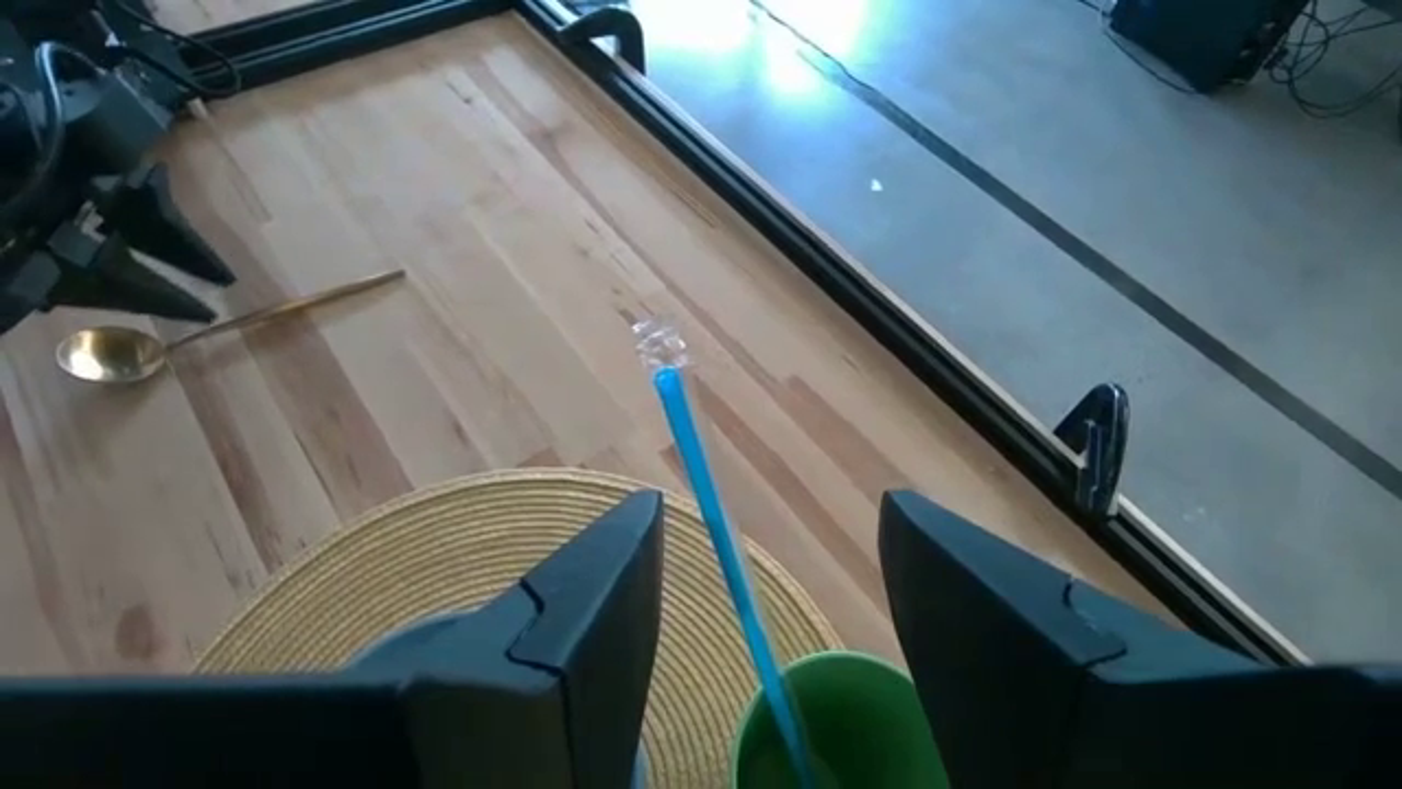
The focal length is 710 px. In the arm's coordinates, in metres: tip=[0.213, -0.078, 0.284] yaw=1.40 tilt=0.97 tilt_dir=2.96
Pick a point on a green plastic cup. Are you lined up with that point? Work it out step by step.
Green plastic cup: pixel (872, 752)
Going straight down, the gripper lands at: (732, 730)
Offset right in the picture ~ 0.063 m
Offset up in the picture ~ 0.002 m
Picture right, in the arm's axes = (cos(yaw), sin(yaw)) = (cos(1.40), sin(1.40)) = (0.170, 0.985)
Picture up, in the arm's axes = (-sin(yaw), cos(yaw)) = (-0.985, 0.170)
Move = offset right * picture right + offset up * picture up = 0.063 * (0.170, 0.985) + 0.002 * (-0.985, 0.170) = (0.009, 0.062) m
New position = tip + move = (0.213, -0.078) + (0.009, 0.062) = (0.222, -0.016) m
Distance to move = sqrt(0.009**2 + 0.062**2) = 0.063 m
Lined up (within 0.02 m)? 0.063 >= 0.02, so no
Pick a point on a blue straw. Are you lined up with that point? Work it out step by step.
Blue straw: pixel (732, 570)
Going straight down, the gripper lands at: (732, 730)
Offset right in the picture ~ -0.003 m
Offset up in the picture ~ 0.033 m
Picture right, in the arm's axes = (cos(yaw), sin(yaw)) = (cos(1.40), sin(1.40)) = (0.170, 0.985)
Picture up, in the arm's axes = (-sin(yaw), cos(yaw)) = (-0.985, 0.170)
Move = offset right * picture right + offset up * picture up = -0.003 * (0.170, 0.985) + 0.033 * (-0.985, 0.170) = (-0.033, 0.003) m
New position = tip + move = (0.213, -0.078) + (-0.033, 0.003) = (0.180, -0.075) m
Distance to move = sqrt((-0.033)**2 + 0.003**2) = 0.033 m
Lined up (within 0.02 m)? 0.033 >= 0.02, so no
